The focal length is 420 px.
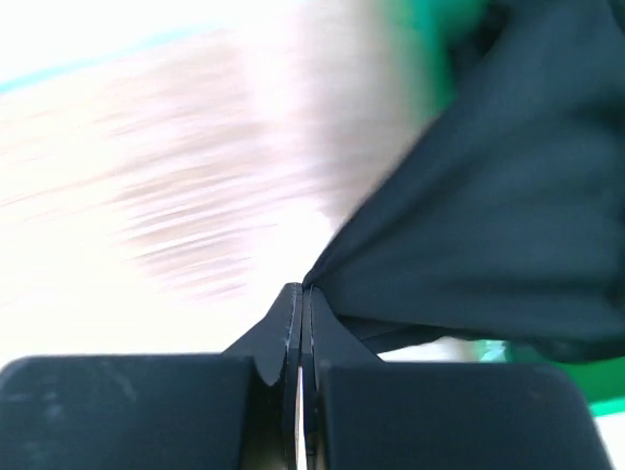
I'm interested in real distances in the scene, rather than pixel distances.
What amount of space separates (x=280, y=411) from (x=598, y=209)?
335 mm

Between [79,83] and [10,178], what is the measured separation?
11.0cm

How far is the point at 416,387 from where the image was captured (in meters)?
0.033

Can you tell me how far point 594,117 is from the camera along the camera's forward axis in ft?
0.978

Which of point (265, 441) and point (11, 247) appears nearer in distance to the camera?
point (265, 441)

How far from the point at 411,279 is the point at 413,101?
0.149 meters

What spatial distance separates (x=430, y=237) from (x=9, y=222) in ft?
1.235

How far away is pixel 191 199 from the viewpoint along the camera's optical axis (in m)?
0.367

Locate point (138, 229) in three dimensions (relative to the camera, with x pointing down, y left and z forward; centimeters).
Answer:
(-0.5, 15.5, 37.5)

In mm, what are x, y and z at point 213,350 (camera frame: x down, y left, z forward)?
(103, 89, 375)

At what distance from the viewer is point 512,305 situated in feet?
0.981

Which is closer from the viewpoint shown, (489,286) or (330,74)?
(489,286)

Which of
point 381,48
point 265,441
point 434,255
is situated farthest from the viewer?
point 381,48

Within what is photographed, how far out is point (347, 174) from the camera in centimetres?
35.1

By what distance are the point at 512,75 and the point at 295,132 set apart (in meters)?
0.166

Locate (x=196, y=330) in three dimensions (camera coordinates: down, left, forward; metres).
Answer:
(0.085, 0.103, 0.376)

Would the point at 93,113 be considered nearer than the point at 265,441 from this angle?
No

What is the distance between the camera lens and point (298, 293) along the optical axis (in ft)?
0.417

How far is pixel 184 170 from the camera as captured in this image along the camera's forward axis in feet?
1.202

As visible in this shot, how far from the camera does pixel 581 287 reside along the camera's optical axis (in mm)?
305

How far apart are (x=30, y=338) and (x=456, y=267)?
38.8 cm

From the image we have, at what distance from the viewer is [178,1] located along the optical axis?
355 mm

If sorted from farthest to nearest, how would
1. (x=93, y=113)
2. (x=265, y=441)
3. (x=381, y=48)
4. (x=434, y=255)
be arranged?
1. (x=93, y=113)
2. (x=381, y=48)
3. (x=434, y=255)
4. (x=265, y=441)
